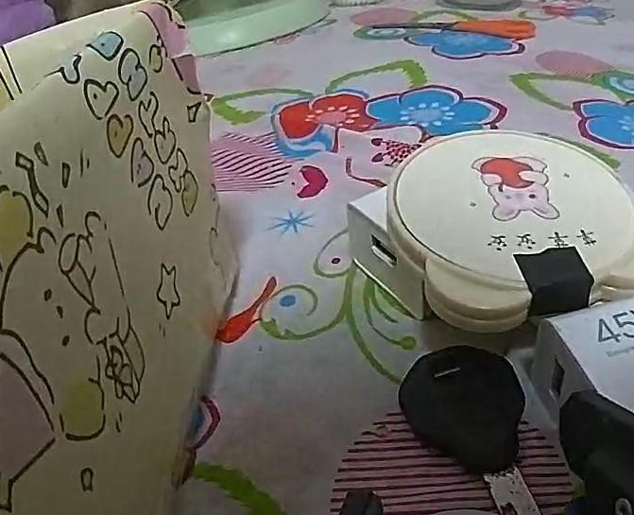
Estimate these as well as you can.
quick check: the point at 458,215 or the point at 488,95 closer to cam?
point at 458,215
Depth to the point at 539,433, please. [millimeters] Number only.
130
How far is the point at 407,25 from where the picture was taken in millimeters? Number only.
434
For this photo, is the point at 69,491 or the point at 251,131 closer to the camera?
point at 69,491
At what distance from the camera does the point at 119,28 appear in millimeters? Number only.
122
